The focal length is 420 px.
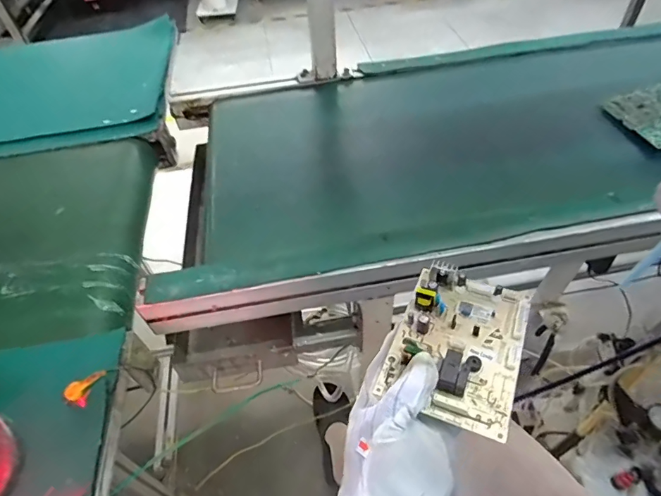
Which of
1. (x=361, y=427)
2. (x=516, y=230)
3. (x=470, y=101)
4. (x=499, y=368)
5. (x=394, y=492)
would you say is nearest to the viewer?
(x=394, y=492)

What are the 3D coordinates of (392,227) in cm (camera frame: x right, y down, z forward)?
(7.4, -2.4, 49.9)

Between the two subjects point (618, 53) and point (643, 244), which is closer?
point (643, 244)

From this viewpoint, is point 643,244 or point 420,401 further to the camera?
point 643,244

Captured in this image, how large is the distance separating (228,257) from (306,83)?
1.356 feet

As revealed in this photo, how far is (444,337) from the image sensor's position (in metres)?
0.358

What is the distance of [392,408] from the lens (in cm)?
28.9

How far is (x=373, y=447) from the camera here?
27.9 centimetres

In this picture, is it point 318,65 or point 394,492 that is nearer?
point 394,492

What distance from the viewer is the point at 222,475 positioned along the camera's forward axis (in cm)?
108.1

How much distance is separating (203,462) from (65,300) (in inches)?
29.14

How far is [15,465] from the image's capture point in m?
0.368

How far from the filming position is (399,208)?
0.530 meters

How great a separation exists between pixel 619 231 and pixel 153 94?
76.7 cm

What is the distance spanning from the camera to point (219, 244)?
1.667 feet

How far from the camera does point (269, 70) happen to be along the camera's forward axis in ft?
7.388

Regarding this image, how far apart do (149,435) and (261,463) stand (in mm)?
297

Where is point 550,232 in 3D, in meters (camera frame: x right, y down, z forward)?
(0.258, -0.019, 0.489)

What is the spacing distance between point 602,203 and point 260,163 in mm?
466

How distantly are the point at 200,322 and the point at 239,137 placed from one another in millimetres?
328

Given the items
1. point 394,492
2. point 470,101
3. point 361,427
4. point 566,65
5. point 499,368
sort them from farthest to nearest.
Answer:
point 566,65 > point 470,101 > point 499,368 > point 361,427 > point 394,492

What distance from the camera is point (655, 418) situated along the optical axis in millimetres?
552

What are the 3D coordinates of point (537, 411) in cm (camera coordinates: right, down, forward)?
(50.8, 40.1, 102.7)
